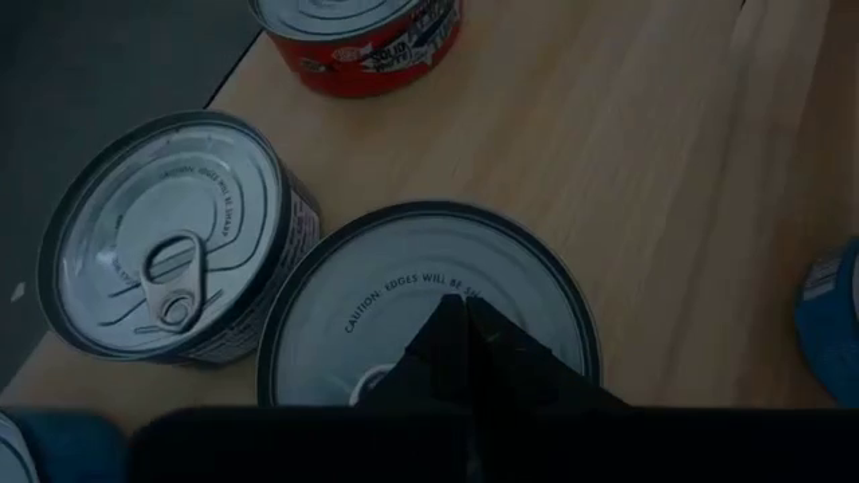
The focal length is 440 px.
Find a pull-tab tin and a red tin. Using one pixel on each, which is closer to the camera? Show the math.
Pull-tab tin: pixel (176, 255), depth ≈ 13.5 cm
Red tin: pixel (359, 38), depth ≈ 15.8 cm
Comparison: 13.5 < 15.8
Closer: pull-tab tin
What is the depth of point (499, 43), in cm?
18.3
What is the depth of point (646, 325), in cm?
17.0
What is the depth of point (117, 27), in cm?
150.8
